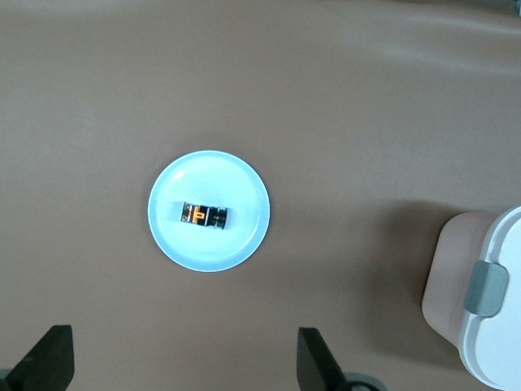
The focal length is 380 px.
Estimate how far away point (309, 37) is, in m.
0.589
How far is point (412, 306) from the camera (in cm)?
61.6
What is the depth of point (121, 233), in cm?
60.3
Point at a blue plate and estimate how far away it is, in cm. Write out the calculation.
Pixel: (204, 177)
Edge pixels: (148, 211), (269, 211)
Apparent size = 269 − 148 = 121 px
Real size ≈ 18.7 cm
Distance = focal length × real size / apparent size = 380 × 18.7 / 121 = 58.7 cm
